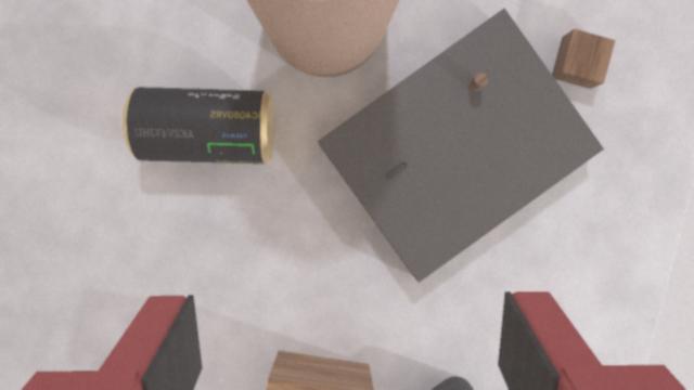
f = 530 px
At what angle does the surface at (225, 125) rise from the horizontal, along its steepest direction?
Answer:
4 degrees
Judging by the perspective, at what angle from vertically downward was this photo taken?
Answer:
1 degree
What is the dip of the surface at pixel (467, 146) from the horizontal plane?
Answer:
0 degrees
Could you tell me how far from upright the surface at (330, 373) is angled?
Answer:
0 degrees
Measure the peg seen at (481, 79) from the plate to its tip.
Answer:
2 centimetres
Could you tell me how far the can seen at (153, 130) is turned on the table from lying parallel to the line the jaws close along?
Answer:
2 degrees
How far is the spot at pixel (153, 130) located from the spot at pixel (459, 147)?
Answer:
27 centimetres
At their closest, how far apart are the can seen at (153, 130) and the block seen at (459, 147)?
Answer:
4 centimetres
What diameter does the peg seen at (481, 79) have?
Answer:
1 centimetre
